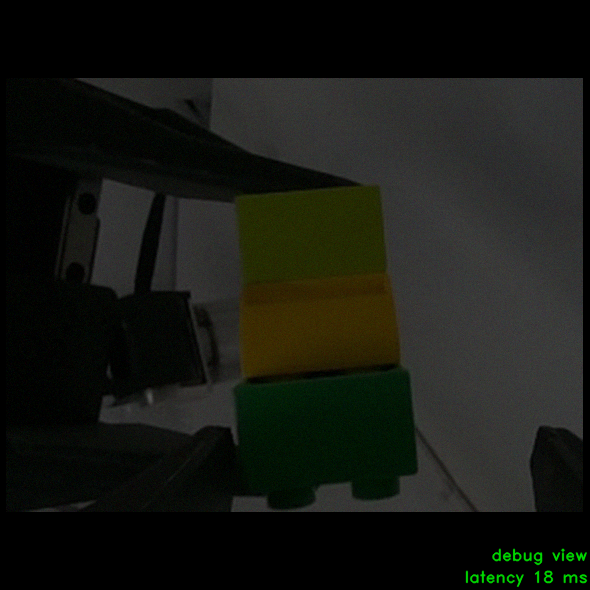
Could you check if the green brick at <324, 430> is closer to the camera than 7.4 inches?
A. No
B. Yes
B

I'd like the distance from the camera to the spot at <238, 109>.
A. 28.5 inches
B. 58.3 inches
A

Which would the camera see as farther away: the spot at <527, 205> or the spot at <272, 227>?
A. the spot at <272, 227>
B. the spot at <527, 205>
B

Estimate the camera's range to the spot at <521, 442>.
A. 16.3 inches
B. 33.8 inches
A

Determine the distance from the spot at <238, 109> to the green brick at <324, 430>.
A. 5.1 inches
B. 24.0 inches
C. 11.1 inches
B

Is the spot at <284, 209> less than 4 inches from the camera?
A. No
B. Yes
A

